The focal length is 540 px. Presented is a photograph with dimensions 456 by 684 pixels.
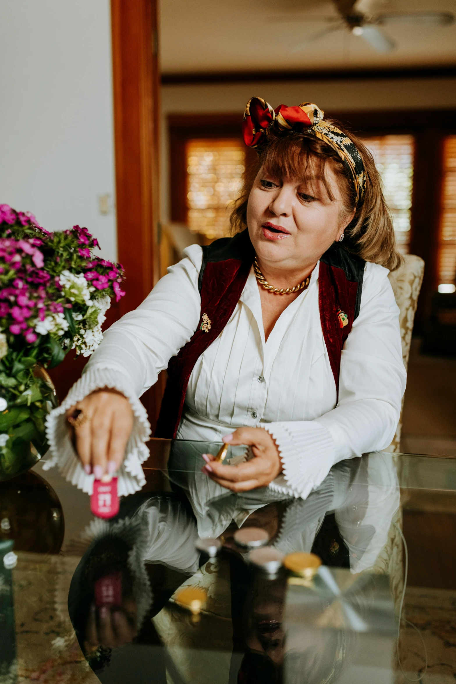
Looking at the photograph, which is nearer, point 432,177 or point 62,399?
point 62,399

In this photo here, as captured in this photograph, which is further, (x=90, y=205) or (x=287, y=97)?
(x=287, y=97)

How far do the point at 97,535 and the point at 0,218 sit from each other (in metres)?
0.48

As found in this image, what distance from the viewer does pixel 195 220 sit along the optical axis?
7168 millimetres

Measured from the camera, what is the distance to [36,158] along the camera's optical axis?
7.59 feet

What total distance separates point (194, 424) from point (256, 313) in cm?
31

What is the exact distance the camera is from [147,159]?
2338 millimetres

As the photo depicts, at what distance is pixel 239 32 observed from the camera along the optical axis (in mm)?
5246

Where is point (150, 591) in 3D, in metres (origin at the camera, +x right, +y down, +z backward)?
(-0.10, 0.31, -0.67)

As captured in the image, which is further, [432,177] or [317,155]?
[432,177]

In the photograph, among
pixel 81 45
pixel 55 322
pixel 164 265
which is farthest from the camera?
pixel 164 265

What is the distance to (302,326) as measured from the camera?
1265mm

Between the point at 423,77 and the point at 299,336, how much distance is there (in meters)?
6.51

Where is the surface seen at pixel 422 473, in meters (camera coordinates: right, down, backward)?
(0.38, 0.26, -1.05)

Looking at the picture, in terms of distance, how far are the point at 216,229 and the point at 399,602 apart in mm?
6746

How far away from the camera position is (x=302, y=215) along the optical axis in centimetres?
116

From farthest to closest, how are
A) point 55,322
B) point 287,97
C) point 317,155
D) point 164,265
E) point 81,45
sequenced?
point 287,97 > point 164,265 > point 81,45 > point 317,155 > point 55,322

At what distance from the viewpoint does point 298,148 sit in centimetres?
117

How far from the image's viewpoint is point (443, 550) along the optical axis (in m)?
0.81

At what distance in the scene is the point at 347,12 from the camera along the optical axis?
14.4ft

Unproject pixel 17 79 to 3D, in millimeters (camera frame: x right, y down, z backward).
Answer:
(-877, -1094, -2248)

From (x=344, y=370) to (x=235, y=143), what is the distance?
630 centimetres

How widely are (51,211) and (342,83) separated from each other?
17.9 ft
